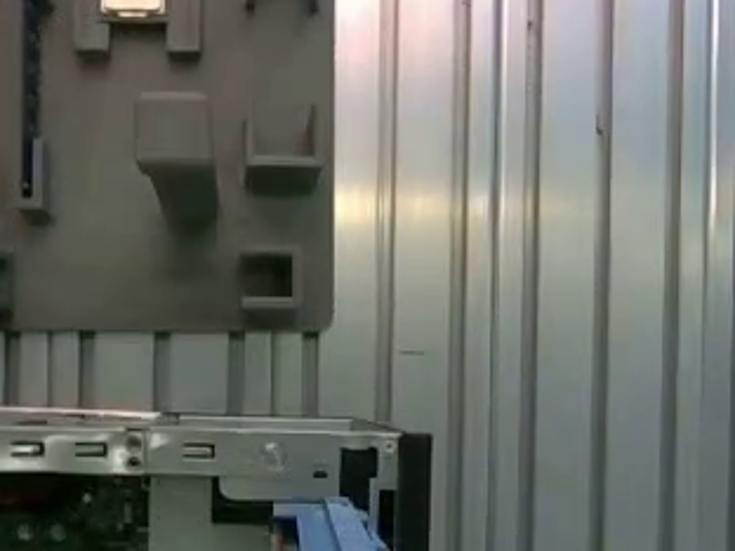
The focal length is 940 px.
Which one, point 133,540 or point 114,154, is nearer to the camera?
point 133,540

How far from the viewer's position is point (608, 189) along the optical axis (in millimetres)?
539

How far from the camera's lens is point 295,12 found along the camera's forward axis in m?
0.517

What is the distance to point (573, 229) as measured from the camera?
53.2cm

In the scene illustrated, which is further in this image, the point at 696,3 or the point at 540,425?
the point at 696,3

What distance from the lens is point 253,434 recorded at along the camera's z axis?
326 mm

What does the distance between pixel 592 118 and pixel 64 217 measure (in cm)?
29.2

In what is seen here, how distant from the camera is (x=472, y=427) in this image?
20.09 inches

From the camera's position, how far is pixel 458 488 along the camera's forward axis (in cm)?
50.5

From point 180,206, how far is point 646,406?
27.6 centimetres

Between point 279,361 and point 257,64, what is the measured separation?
15.8 centimetres

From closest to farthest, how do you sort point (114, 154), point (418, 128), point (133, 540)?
point (133, 540) → point (114, 154) → point (418, 128)

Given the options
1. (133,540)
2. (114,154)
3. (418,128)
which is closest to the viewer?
(133,540)

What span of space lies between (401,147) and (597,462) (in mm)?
204

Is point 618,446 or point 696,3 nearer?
point 618,446

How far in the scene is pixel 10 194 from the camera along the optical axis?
48.5 centimetres

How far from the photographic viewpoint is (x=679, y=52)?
0.553 m

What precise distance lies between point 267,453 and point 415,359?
0.641 feet

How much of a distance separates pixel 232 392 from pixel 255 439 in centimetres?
17.3

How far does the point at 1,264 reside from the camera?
0.468 meters

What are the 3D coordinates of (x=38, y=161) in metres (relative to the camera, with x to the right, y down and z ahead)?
(-0.165, -0.057, 0.467)

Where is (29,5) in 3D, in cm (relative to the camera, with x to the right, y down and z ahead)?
(-17.2, -13.6, 48.0)

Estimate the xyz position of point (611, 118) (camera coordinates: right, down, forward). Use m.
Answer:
(0.133, -0.085, 0.543)
